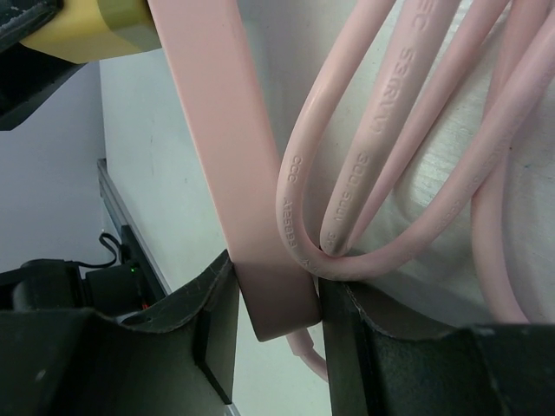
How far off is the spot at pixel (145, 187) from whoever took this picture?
15.5 inches.
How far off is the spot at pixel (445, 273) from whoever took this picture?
4.3 inches.
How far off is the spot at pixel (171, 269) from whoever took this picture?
14.4 inches.
